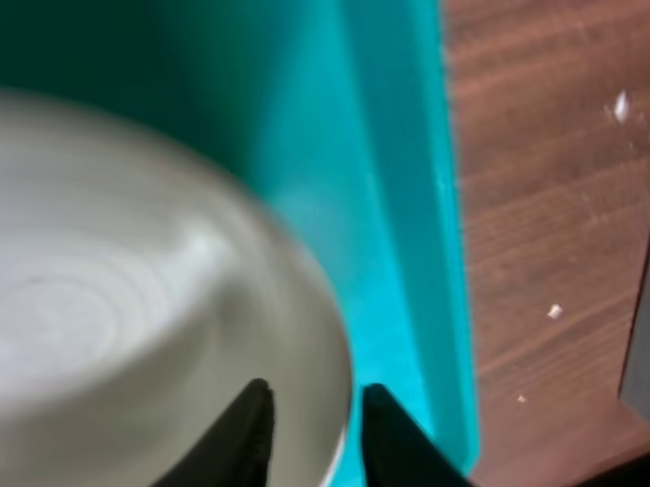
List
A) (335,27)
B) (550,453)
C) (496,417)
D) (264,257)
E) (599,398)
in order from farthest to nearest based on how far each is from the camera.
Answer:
(550,453), (599,398), (496,417), (264,257), (335,27)

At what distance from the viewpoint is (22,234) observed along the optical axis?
0.099m

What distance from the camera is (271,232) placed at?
4.51 inches

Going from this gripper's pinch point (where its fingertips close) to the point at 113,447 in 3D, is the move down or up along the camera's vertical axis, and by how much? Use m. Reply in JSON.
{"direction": "down", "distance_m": 0.024}

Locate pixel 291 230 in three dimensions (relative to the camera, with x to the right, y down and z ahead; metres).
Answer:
(-0.009, -0.004, 0.122)

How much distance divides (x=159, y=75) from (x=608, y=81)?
123 mm

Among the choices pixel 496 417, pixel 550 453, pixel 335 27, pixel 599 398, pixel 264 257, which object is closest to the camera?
pixel 335 27

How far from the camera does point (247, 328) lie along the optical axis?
12.3cm

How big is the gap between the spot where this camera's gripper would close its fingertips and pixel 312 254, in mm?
46

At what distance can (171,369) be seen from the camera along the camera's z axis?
124 mm

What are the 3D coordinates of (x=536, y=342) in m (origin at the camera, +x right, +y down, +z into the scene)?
(0.094, 0.044, 0.196)

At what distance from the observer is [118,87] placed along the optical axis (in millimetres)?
91

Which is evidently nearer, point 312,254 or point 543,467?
point 312,254

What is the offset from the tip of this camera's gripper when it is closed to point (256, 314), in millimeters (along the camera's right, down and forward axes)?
(-17, -14, 26)

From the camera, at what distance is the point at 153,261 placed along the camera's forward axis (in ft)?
0.366

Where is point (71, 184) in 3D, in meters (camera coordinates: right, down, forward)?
(-0.056, -0.013, 0.096)

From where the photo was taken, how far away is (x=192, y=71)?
0.093 metres

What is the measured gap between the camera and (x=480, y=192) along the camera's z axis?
0.137m

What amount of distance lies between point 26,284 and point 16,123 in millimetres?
39

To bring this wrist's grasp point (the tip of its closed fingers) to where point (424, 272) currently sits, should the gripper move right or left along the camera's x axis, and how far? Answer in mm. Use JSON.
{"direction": "right", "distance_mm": 33}

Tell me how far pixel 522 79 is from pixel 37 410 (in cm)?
15.9

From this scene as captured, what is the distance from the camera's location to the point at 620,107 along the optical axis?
13.4cm

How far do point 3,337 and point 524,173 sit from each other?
0.153 metres

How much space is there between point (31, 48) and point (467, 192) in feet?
0.380

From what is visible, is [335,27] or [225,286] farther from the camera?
[225,286]

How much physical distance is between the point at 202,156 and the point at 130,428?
0.263ft

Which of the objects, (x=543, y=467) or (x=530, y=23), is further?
(x=543, y=467)
